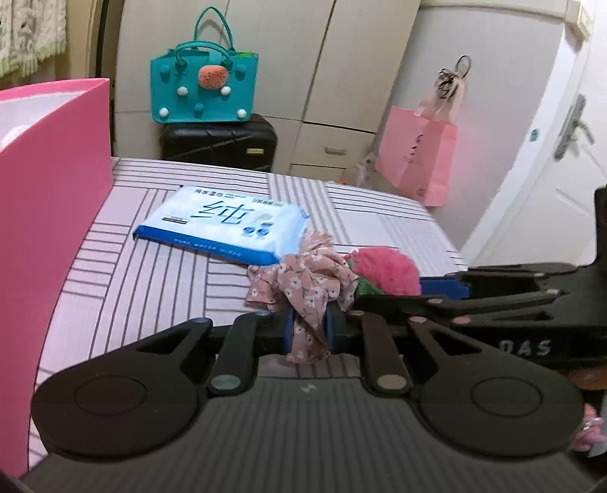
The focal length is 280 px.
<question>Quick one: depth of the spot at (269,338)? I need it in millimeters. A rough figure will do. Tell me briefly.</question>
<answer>It's about 90 mm away.</answer>
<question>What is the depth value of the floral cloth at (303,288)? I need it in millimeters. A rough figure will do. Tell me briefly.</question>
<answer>130 mm from the camera.</answer>
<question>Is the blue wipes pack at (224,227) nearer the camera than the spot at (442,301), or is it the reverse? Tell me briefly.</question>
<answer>Closer: the spot at (442,301)</answer>
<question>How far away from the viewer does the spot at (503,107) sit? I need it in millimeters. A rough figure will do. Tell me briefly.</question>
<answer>The depth is 555 mm.</answer>
